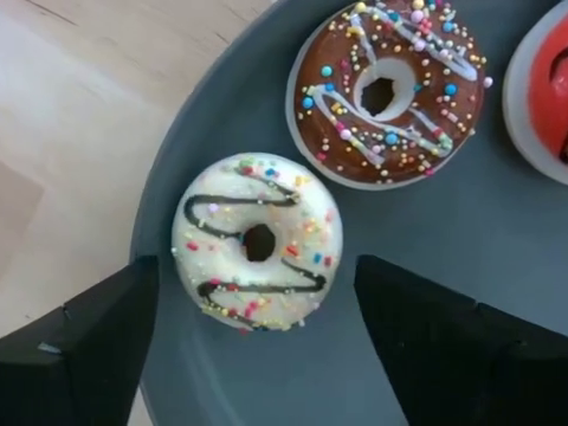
Input: Suppose the brown sprinkled donut seen at <388, 88> is moved to where the cream donut seen at <257, 241> now sits. Which way does it go in the image, right or left?
Output: left
Input: If the photo is revealed on screen with a downward wipe, which of the brown sprinkled donut seen at <388, 88> or the cream donut seen at <257, 241> shows up first?
Output: the brown sprinkled donut
Input: If you crop this photo a little at a time from the bottom edge, which of the brown sprinkled donut seen at <388, 88> or the cream donut seen at <257, 241> gets cut off first?
Output: the cream donut
Input: If the photo were cut along a vertical line running between the brown sprinkled donut seen at <388, 88> and the cream donut seen at <257, 241>, which piece would hold the cream donut seen at <257, 241>, the right or left one?
Output: left
